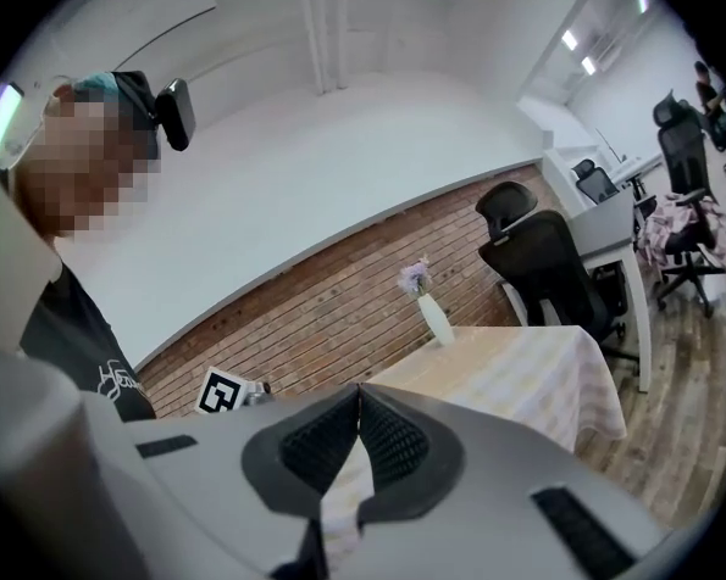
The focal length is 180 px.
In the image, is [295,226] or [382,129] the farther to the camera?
[382,129]

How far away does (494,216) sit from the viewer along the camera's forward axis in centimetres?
77.1

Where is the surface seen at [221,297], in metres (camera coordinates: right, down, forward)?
(-0.758, 0.040, 0.839)

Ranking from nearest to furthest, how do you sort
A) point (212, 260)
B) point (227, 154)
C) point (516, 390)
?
point (516, 390)
point (212, 260)
point (227, 154)

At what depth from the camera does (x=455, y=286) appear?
1.06 m

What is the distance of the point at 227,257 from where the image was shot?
0.88m

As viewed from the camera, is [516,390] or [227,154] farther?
[227,154]

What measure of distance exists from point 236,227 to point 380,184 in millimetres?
881

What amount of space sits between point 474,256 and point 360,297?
2.636 ft

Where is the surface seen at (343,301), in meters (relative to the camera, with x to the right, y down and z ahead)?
(-0.107, 0.064, 1.003)

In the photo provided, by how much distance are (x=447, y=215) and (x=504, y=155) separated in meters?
0.97

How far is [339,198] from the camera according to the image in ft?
3.20

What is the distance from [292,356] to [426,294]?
2.494 feet

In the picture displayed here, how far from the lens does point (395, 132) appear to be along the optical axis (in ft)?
3.67

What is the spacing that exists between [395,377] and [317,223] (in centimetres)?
83.4

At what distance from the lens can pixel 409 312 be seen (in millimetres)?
1015

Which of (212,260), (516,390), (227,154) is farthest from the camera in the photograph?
(227,154)

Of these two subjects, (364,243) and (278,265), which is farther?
(364,243)

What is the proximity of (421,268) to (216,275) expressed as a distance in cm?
104.2

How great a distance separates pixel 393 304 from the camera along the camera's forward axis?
1019 millimetres

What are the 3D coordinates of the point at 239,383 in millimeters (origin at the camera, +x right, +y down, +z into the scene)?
(-157, 119, 193)

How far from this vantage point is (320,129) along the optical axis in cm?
108.0

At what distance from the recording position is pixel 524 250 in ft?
2.19
